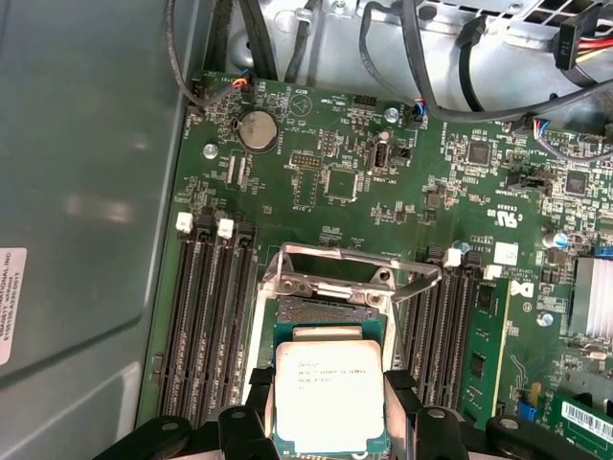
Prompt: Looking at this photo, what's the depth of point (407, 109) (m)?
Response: 0.208

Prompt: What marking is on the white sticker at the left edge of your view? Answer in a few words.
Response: Printed text and a barcode

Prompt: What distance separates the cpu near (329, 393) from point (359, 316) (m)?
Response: 0.035

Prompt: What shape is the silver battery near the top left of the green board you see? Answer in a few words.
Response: Round, like a coin

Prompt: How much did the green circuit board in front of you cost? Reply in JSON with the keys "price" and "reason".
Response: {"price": null, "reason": "The cost of the circuit board can't be told from the photo."}

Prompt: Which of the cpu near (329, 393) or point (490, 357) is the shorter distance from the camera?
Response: cpu near (329, 393)

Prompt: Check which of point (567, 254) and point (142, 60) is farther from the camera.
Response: point (567, 254)

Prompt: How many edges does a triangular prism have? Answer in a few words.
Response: Nine edges

